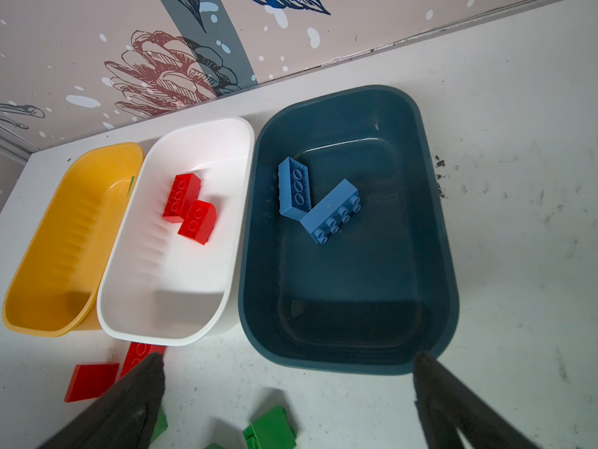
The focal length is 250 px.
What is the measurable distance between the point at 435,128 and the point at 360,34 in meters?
0.20

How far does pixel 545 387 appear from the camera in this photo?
19.2cm

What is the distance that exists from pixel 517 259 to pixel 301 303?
195 mm

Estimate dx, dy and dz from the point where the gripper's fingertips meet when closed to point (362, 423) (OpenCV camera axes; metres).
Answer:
(0.057, 0.106, 0.119)

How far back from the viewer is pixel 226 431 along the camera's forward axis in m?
0.24

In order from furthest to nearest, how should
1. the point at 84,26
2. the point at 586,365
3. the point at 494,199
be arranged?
the point at 84,26
the point at 494,199
the point at 586,365

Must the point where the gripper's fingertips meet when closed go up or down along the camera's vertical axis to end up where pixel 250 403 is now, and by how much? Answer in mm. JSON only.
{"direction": "down", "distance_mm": 112}

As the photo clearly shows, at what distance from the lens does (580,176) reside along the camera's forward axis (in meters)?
0.23

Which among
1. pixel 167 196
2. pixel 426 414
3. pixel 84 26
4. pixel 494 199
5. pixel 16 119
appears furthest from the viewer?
pixel 16 119

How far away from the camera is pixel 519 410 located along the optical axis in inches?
7.52

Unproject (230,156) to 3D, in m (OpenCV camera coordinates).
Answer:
(-0.098, -0.092, 0.357)

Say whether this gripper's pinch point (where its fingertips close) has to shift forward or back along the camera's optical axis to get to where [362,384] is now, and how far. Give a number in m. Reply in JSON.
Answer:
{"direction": "forward", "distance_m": 0.129}

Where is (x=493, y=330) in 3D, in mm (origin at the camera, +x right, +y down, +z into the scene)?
(158, 80, 212)

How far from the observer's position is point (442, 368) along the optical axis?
0.09 metres

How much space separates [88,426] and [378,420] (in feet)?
0.71

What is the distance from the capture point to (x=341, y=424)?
0.715ft

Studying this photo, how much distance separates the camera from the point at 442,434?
0.267 feet

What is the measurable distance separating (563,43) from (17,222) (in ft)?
2.97

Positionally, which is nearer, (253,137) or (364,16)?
(253,137)

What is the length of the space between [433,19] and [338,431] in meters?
0.49

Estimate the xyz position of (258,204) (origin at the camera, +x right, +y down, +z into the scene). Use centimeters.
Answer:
(-4.1, -1.9, 25.5)

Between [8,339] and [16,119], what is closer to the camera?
[8,339]

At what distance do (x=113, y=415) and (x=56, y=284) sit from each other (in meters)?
0.42

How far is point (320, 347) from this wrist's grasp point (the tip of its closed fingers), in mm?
156

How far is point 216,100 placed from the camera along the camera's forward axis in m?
0.48

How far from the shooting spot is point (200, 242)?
309 mm
